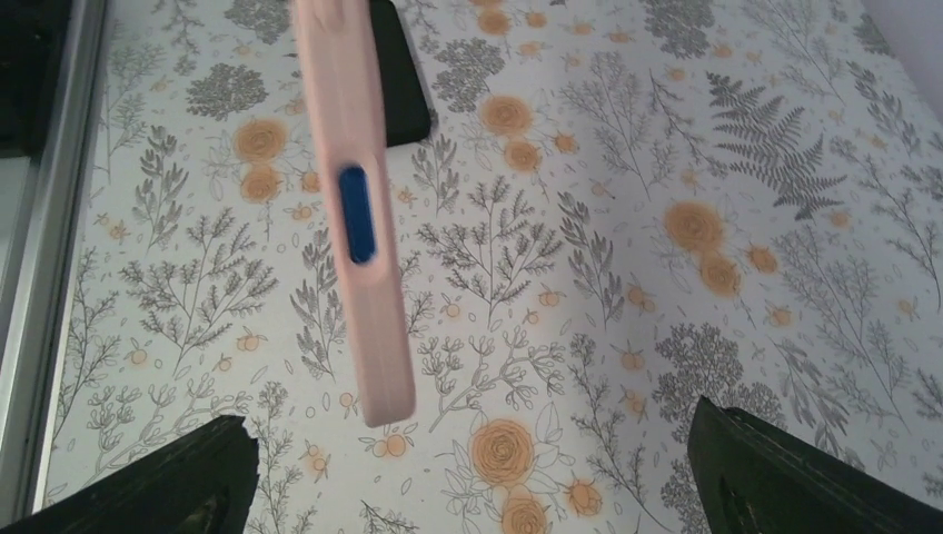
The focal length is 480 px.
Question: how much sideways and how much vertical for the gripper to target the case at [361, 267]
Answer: You'd go 0.9 inches left and 1.3 inches up.

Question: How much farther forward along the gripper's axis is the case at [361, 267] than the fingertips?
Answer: Estimated 0.4 inches.

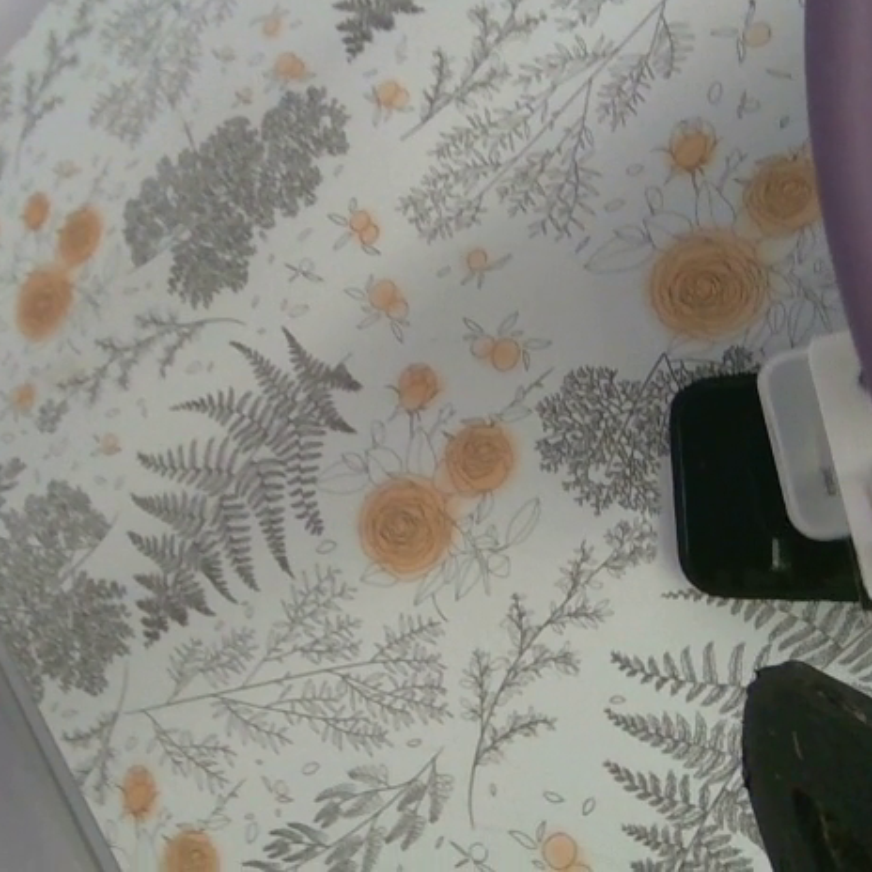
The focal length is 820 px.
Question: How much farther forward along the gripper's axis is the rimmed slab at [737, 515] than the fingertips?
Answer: Estimated 6.3 inches.

